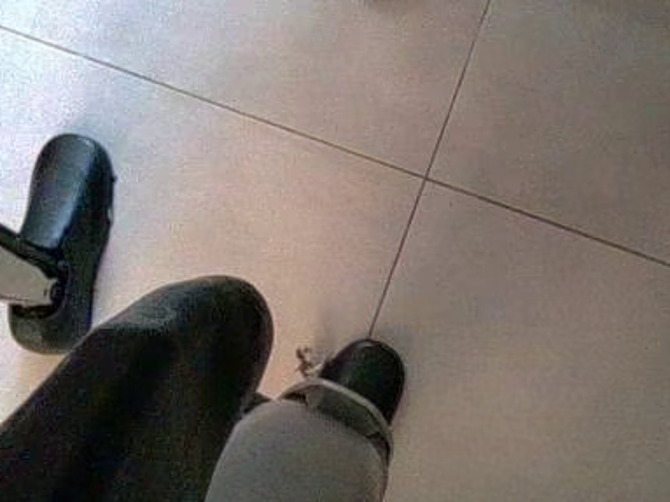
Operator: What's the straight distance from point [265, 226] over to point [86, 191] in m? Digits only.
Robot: 0.153
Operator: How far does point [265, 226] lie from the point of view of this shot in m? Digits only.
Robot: 0.639
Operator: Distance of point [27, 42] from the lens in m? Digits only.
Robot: 0.667
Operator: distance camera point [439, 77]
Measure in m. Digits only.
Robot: 0.618
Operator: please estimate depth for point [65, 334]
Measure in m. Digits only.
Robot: 0.634
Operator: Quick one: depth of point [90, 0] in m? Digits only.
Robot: 0.659
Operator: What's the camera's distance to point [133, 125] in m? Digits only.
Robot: 0.654
